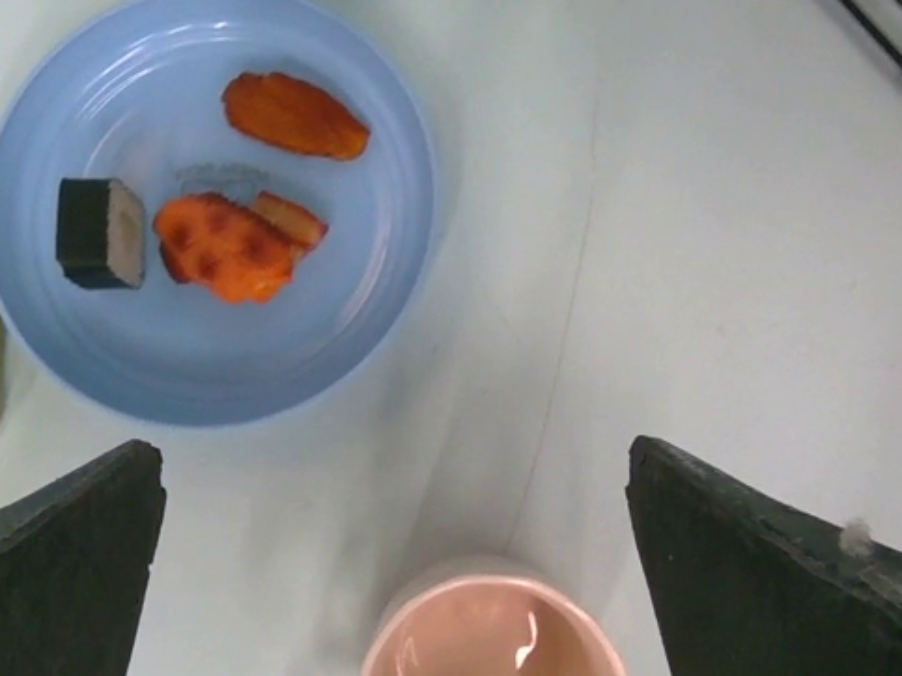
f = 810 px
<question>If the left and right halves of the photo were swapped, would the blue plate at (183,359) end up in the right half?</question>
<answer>Yes.</answer>
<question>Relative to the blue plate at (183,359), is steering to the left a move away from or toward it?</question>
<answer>Toward.</answer>
